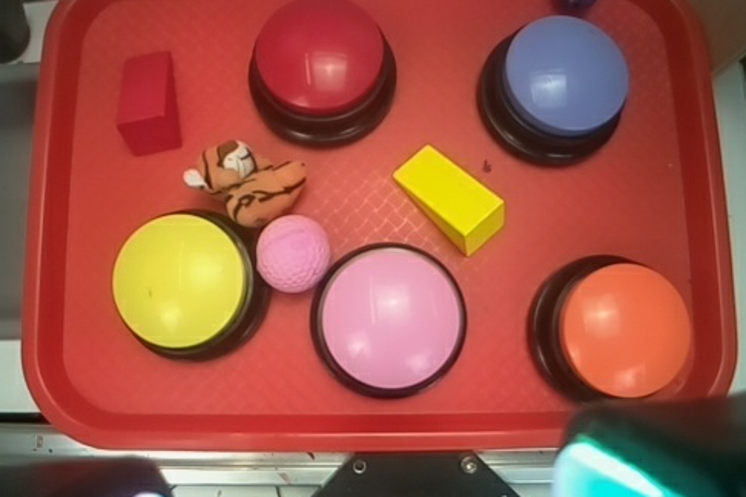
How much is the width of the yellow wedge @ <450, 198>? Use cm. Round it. ~3 cm.
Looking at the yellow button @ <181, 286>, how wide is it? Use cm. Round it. ~7 cm.
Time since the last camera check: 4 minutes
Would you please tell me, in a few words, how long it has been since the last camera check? 4 minutes
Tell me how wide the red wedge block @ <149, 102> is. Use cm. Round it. ~3 cm.
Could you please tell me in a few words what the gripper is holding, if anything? Nothing at all
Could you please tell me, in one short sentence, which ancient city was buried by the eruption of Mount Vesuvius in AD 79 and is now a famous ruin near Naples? The city was Pompeii.
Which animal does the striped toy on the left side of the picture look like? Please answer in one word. Tiger
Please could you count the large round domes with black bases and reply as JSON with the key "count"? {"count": 5}
